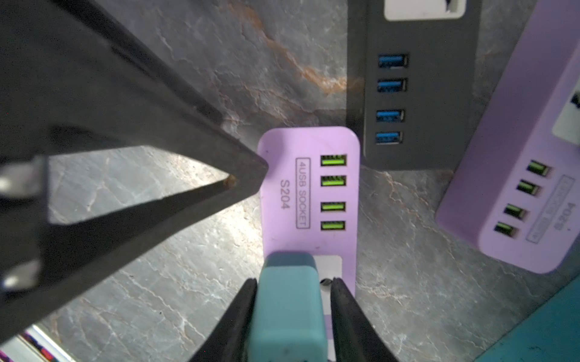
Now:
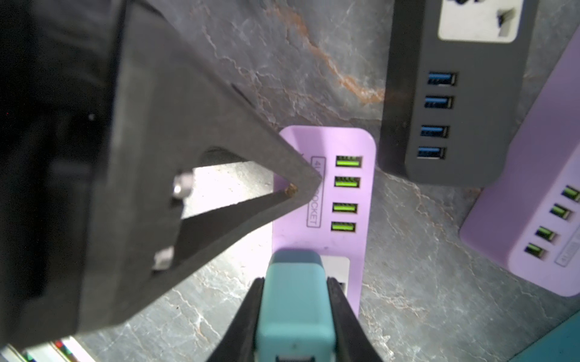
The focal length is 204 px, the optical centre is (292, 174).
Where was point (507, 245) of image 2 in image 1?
[476, 225]
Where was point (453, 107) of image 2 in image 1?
[408, 90]
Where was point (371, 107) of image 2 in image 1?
[334, 97]
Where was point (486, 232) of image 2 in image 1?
[459, 214]
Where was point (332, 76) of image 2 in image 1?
[291, 68]
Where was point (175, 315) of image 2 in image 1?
[159, 320]
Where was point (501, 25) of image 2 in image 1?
[449, 2]
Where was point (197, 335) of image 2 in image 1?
[183, 339]
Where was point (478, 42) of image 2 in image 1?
[426, 20]
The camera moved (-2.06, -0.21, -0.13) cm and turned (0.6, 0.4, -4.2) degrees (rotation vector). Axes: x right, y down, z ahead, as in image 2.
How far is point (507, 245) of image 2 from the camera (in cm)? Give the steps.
Same point in image 1: (476, 225)
Lens distortion: small
Corrected for the turn = (476, 225) rotated by (-0.6, -0.4, 4.2) degrees = (470, 240)
Parallax in x = 470 − 507 = -37 px
Pixels from centre = 470 − 292 = 178 px
Depth = (focal length × move right − pixels from centre × move ahead) ÷ parallax = (204 × (-2.06) − 178 × (-0.13)) ÷ (-37) = (-420.24 − (-23.14)) ÷ (-37) = -397.1 ÷ (-37) = 10.7 cm
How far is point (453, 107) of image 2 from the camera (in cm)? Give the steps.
Same point in image 1: (408, 90)
Lens distortion: small
Corrected for the turn = (408, 90) rotated by (-0.6, -0.4, 4.2) degrees = (411, 101)
Parallax in x = 411 − 453 = -42 px
Pixels from centre = 411 − 292 = 119 px
Depth = (focal length × move right − pixels from centre × move ahead) ÷ parallax = (204 × (-2.06) − 119 × (-0.13)) ÷ (-42) = (-420.24 − (-15.47)) ÷ (-42) = -404.77 ÷ (-42) = 9.6 cm
